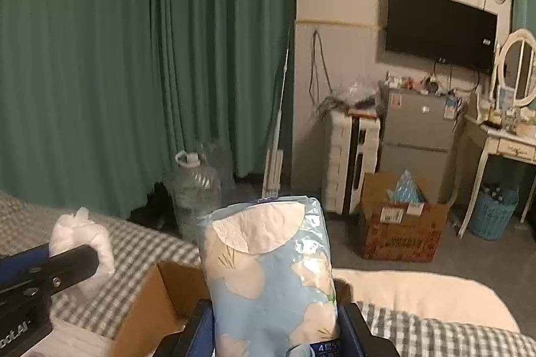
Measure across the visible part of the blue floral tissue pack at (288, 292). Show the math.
Physical size: about 4.4 cm
Opposite edges: (212, 303), (334, 287)
Size in pixels = sqrt((334 - 212)^2 + (303 - 287)^2) = 123 px
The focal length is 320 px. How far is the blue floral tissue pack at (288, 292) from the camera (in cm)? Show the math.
Depth = focal length * physical size / size in pixels = 320 * 4.4 / 123 = 11.4 cm
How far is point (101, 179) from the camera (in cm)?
147.6
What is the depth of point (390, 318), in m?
0.407
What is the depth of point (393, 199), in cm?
146.9
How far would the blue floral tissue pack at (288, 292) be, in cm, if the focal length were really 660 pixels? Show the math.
Depth = focal length * physical size / size in pixels = 660 * 4.4 / 123 = 23.6 cm
